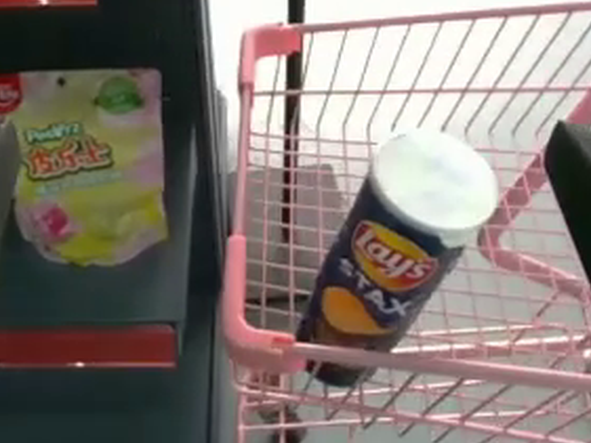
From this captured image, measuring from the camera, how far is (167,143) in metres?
0.77

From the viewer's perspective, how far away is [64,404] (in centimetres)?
99.0

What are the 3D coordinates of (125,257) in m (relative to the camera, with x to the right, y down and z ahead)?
(-0.170, 0.035, 0.675)

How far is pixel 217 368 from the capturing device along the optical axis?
1.05m

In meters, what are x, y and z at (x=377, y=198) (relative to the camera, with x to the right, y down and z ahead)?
(0.042, -0.013, 0.370)

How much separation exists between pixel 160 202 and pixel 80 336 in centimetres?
14.6

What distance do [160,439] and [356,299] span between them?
63.3 cm

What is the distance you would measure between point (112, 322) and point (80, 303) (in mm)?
37

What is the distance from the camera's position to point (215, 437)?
998 millimetres

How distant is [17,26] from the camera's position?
0.70 meters

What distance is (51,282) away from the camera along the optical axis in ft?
2.16

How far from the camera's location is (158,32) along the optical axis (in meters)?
0.72

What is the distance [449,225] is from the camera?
357mm

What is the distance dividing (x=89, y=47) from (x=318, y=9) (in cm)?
121.0

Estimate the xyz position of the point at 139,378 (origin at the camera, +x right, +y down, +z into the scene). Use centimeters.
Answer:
(-22.9, 22.9, 100.9)

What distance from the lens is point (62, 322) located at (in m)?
0.64
